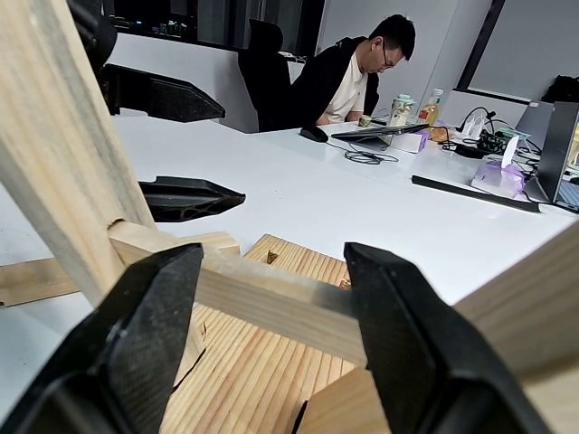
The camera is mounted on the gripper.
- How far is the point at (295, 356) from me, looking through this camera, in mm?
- Maybe 206 mm.
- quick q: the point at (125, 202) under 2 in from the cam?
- no
